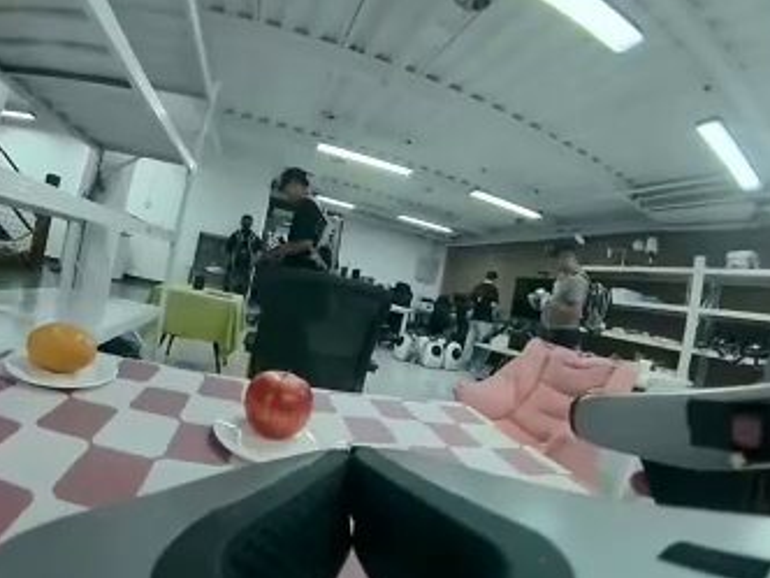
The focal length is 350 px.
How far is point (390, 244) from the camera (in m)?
5.456
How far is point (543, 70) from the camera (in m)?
2.290
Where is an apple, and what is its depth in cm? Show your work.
Location: (281, 400)
Edge pixels: (244, 407), (314, 407)
Span in the image = 314 - 244 = 70 px
Actual span ~ 7.9 cm
Depth = focal length * actual span / span in the image = 350 * 7.9 / 70 = 39.5 cm
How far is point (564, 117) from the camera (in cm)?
282.0
